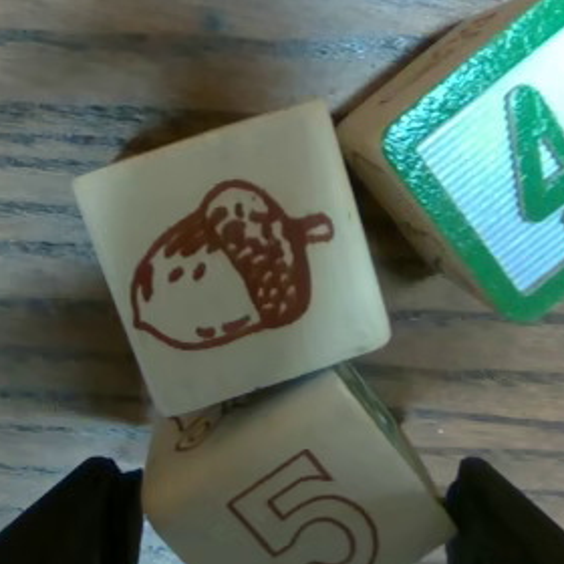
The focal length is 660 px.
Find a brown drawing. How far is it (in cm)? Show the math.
Pixel: (220, 270)
Endpoints: (195, 350), (263, 193)
Size in pixels = sqrt((263 - 195)^2 + (350 - 193)^2) = 171 px
True size ≈ 2.0 cm
Distance from the camera = focal length * true size / size in pixels = 660 * 2.0 / 171 = 7.7 cm
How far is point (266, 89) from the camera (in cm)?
9.9
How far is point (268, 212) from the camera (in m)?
0.073
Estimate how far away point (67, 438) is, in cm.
10.9
